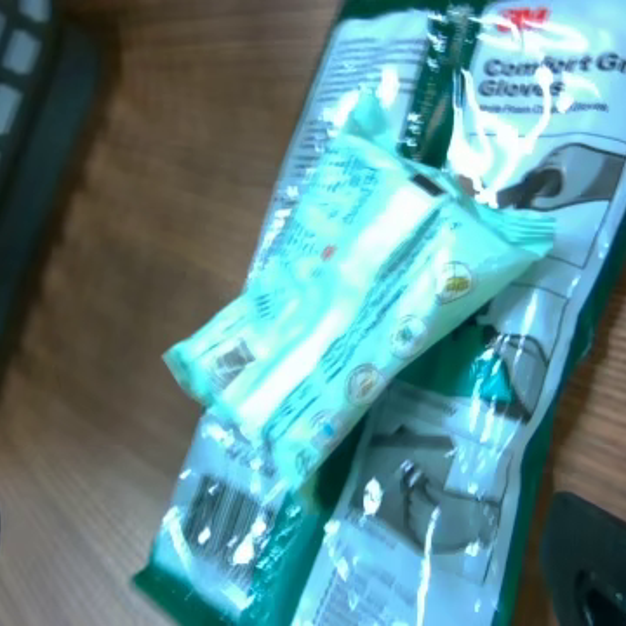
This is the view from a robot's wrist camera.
What side-to-side motion aligns the claw with the package at 543,98? I need it in mm.

right: 84

